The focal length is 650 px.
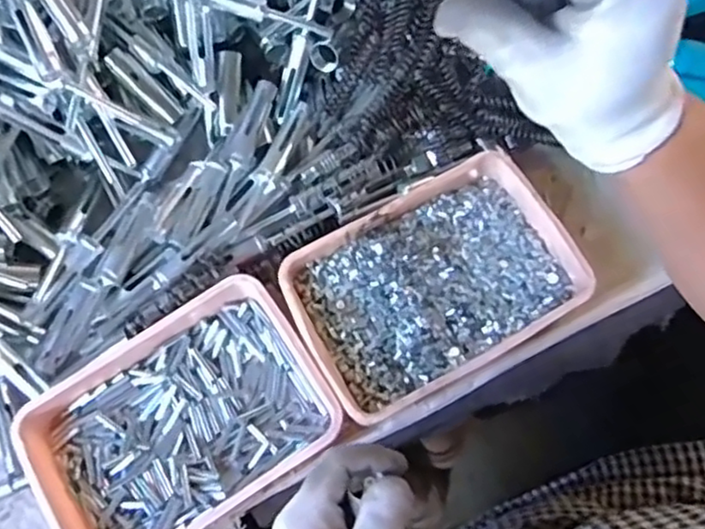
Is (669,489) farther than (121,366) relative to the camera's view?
Yes

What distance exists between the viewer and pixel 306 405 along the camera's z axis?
0.476 meters

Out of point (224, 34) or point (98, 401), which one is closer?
point (98, 401)

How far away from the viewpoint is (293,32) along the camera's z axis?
53.1 centimetres

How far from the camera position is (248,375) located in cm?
48.6

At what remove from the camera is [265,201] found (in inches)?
20.40

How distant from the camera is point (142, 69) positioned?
0.513 m

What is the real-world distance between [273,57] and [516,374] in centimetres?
32.3

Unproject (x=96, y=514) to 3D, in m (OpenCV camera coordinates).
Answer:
(-0.176, 0.172, 0.452)

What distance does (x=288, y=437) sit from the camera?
1.548 ft

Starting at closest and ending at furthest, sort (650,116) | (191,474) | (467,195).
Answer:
1. (650,116)
2. (191,474)
3. (467,195)

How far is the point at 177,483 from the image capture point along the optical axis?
1.491 ft

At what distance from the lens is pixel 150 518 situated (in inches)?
17.55

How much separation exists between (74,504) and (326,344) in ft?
0.669

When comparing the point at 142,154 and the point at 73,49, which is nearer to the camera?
the point at 73,49

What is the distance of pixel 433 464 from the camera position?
96.5 centimetres

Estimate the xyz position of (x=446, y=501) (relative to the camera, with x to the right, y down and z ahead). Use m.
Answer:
(0.142, 0.356, 0.982)

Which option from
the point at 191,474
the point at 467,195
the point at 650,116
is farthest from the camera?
the point at 467,195

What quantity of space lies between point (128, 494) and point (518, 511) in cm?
30.9

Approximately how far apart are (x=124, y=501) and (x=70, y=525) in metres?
0.036

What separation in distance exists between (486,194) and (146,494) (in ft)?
1.093

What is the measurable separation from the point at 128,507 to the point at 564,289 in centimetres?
34.6

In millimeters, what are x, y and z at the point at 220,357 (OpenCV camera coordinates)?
(-99, 69, 491)
